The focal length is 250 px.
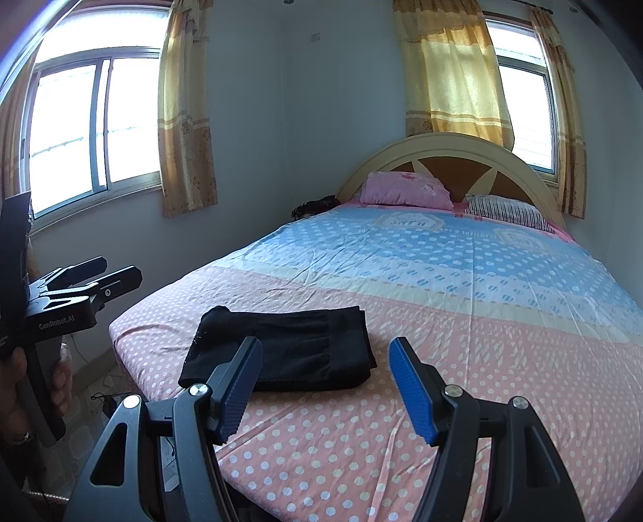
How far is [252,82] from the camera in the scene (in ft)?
4.697

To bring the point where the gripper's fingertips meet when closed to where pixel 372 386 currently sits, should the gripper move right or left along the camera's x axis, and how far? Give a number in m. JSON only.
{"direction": "right", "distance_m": 0.062}

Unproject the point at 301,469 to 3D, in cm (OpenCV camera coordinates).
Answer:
(-2.5, 20.4, 20.1)

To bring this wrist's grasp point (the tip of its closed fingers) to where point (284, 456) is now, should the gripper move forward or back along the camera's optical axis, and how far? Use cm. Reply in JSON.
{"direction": "forward", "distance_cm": 8.7}

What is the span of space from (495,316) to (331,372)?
0.357 metres

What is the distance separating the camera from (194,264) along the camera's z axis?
1394 mm

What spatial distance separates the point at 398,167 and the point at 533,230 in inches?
42.19

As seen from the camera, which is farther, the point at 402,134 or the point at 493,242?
the point at 402,134

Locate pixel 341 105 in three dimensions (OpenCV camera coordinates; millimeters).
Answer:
(134, -1403, 1687)

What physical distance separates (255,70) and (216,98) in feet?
1.740

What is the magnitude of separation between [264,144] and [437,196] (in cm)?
135.8

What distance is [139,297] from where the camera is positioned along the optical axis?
42.53 inches

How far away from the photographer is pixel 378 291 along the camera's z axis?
1.744 feet

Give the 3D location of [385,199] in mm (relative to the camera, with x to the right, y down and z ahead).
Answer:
(359, -456, 1402)

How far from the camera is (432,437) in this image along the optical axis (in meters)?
0.060

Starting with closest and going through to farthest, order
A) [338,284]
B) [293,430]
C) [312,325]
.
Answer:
[293,430] < [312,325] < [338,284]

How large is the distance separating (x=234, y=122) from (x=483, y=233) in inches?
66.14

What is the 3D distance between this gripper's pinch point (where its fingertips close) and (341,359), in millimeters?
198

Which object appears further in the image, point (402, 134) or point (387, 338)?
point (402, 134)

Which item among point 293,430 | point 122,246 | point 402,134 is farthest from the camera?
point 402,134

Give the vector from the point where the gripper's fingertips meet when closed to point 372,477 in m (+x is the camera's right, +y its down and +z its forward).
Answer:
(0.047, 0.170, 0.058)

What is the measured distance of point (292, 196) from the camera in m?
2.216

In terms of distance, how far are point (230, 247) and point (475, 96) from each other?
6.956 feet

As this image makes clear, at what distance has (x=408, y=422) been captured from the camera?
24.6cm

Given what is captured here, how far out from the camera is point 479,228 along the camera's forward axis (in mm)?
980

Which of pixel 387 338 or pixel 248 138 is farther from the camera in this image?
pixel 248 138

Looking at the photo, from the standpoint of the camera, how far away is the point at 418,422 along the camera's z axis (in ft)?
0.235
